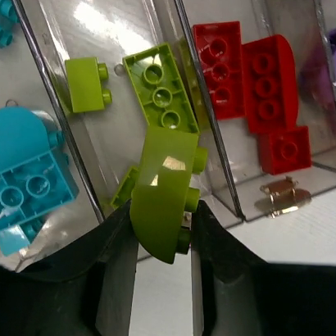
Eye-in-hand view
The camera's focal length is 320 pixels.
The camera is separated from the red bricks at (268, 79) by 22 cm.
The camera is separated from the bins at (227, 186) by 19 cm.
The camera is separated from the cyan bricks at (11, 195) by 18 cm.
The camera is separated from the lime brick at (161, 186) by 11 cm.
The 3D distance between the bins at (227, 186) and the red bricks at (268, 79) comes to 8 cm.
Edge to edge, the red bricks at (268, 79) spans 4 cm.
